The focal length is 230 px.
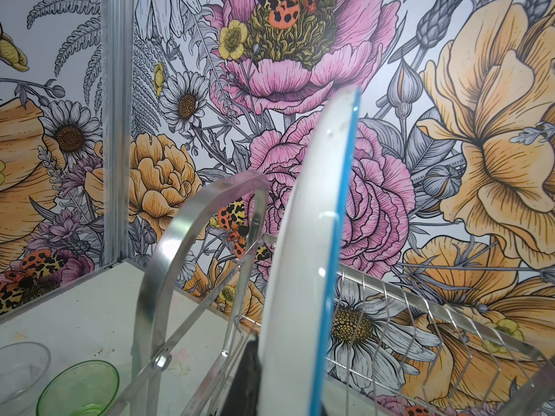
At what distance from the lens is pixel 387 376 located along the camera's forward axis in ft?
1.59

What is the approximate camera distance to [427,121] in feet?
1.23

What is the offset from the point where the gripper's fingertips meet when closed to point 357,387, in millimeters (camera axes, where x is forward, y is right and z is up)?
(421, 185, -325)

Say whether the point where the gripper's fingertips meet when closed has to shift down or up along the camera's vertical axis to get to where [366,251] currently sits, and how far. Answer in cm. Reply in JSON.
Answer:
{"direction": "down", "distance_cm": 2.4}

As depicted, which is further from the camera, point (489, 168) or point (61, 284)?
point (61, 284)

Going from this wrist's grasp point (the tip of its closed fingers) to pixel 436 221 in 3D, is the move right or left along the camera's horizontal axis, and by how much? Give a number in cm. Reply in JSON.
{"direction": "right", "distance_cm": 26.9}

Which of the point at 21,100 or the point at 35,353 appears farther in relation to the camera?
the point at 21,100

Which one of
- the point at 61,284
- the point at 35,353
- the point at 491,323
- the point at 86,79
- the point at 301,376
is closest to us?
the point at 301,376

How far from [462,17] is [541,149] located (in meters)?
0.20

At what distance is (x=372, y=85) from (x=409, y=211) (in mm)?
207

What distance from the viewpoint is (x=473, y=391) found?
16.98 inches

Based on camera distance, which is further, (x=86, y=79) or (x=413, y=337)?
(x=86, y=79)

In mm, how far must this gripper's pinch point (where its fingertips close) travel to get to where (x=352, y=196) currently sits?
378

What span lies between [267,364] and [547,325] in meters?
0.55

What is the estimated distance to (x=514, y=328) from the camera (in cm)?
38.8

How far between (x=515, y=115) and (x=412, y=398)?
0.51 m

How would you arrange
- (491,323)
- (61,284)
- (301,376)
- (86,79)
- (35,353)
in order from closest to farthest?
(301,376) < (35,353) < (491,323) < (86,79) < (61,284)

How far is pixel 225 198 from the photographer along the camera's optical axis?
15.3 cm

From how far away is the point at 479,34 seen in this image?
337 mm

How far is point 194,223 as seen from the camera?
12.6 cm

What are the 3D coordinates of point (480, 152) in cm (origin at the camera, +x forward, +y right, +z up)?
(36.0, 30.3, 7.6)

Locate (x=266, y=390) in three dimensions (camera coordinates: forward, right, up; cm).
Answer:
(6.3, -0.3, -4.8)

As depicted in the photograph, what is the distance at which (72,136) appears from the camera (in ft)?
1.60

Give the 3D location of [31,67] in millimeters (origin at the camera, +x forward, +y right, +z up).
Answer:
(399, -418, 223)

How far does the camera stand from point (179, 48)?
19.03 inches

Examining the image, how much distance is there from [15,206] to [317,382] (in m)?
0.63

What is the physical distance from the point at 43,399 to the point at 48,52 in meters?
0.51
